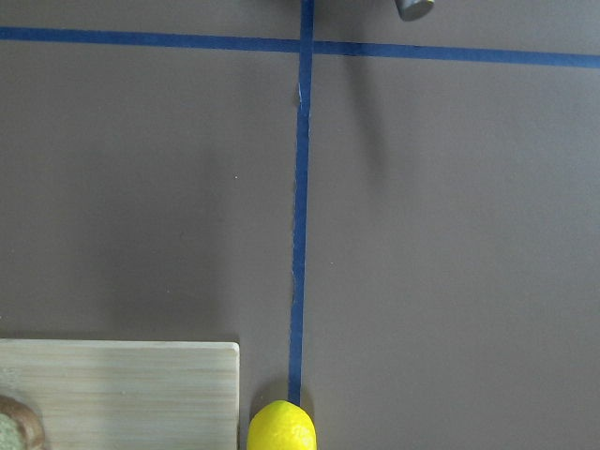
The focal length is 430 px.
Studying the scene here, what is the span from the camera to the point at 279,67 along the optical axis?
1.118 ft

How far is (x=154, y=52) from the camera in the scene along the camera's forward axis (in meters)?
0.337

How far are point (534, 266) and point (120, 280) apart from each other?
332mm

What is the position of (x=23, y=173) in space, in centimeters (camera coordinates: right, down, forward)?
(-21.6, -3.9, 33.6)

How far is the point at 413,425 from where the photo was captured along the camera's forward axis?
35.0cm

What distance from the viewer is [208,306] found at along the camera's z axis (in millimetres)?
343

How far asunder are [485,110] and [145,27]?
275mm

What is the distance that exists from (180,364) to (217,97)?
8.17 inches

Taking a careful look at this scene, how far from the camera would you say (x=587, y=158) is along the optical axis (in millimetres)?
351

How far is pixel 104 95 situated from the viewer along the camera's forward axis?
33.7 centimetres

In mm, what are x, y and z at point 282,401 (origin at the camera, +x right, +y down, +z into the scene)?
(-14, 135, 328)

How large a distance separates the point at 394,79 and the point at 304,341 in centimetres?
22.1

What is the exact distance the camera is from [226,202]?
34.2 cm

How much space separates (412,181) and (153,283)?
0.221m

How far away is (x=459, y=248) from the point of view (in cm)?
34.9

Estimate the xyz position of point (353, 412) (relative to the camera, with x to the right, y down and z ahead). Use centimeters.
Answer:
(4.2, 15.1, 34.8)

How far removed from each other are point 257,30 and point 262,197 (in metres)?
0.131

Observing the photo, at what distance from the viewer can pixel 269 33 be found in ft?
1.115
